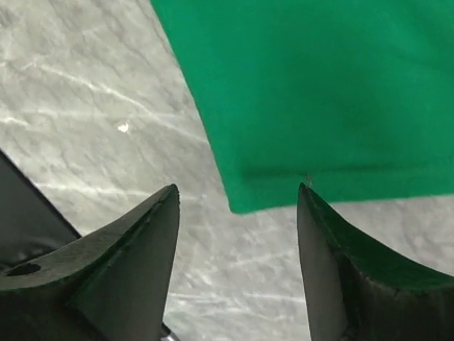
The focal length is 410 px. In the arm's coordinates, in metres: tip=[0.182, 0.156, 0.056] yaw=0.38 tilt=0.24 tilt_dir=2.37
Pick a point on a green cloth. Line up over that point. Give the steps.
Green cloth: at (375, 47)
Spot straight below the gripper: (250, 121)
Offset right in the image ≈ 0.049 m
Offset up in the image ≈ 0.037 m
Image right, in the arm's axes = (cos(yaw), sin(yaw)) = (cos(0.38), sin(0.38)) = (0.929, 0.371)
Image up, in the arm's axes = (-sin(yaw), cos(yaw)) = (-0.371, 0.929)
Move = offset right · image right + offset up · image up = 0.049 · (0.929, 0.371) + 0.037 · (-0.371, 0.929) = (0.032, 0.053) m
New position = tip + move = (0.182, 0.156) + (0.032, 0.053) = (0.214, 0.209) m
Length of the move = √(0.032² + 0.053²) = 0.062 m
Already lined up (within 0.02 m)? 0.062 ≥ 0.02, so no
